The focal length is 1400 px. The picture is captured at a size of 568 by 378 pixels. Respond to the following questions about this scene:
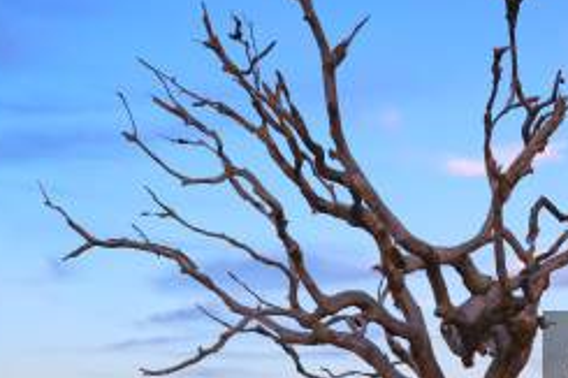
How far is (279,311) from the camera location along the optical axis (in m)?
12.7

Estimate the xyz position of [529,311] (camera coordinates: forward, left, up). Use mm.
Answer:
(12112, -2144, -1073)

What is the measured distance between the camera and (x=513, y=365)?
1247cm

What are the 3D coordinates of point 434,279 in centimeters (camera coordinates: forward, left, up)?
(1230, -133, -80)

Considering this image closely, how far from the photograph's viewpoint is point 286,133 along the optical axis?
1185 centimetres

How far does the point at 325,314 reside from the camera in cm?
1255

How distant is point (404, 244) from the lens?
12065mm

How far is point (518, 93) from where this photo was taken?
1189 centimetres

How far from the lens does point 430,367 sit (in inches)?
498

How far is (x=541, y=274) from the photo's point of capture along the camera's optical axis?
1223cm

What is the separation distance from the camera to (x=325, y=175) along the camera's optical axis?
38.7 ft
